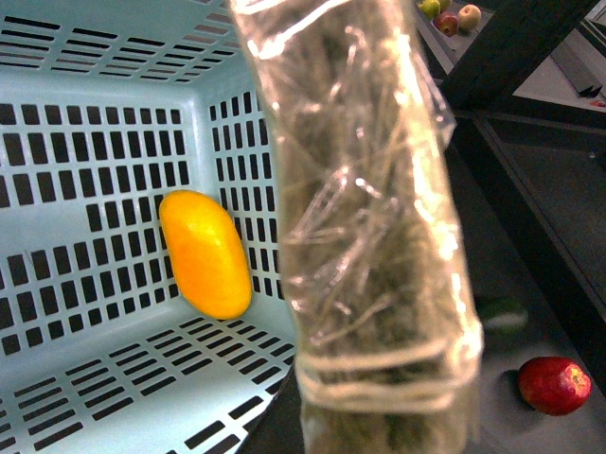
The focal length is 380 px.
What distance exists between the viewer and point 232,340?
0.293 metres

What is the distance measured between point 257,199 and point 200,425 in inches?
6.68

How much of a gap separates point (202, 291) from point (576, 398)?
53.3 centimetres

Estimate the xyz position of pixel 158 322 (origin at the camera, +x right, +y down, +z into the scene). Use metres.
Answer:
(-0.125, 0.086, 0.318)

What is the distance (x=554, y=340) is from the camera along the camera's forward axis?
0.671 meters

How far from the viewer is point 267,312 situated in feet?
1.057

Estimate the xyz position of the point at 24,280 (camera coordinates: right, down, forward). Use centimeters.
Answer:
(-19.6, 4.3, 26.2)

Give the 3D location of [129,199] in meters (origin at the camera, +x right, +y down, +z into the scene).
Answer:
(-0.140, -0.016, 0.301)

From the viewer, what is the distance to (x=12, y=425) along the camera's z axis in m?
0.223

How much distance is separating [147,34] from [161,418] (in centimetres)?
22.7

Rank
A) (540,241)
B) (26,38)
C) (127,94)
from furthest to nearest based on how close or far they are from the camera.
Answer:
(540,241)
(127,94)
(26,38)

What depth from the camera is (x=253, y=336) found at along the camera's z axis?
0.298 m

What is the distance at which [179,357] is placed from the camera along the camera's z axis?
0.273 meters

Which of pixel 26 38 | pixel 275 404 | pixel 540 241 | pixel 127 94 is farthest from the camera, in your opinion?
pixel 540 241

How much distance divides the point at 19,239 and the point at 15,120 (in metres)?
0.080

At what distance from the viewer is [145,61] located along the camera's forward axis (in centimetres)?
25.4

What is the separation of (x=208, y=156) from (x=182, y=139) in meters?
0.026

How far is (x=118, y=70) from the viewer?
0.262 metres

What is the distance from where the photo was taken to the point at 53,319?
27.5 cm

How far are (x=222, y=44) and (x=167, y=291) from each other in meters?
0.204

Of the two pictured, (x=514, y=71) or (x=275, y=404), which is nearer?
(x=275, y=404)

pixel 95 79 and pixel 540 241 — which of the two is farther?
pixel 540 241
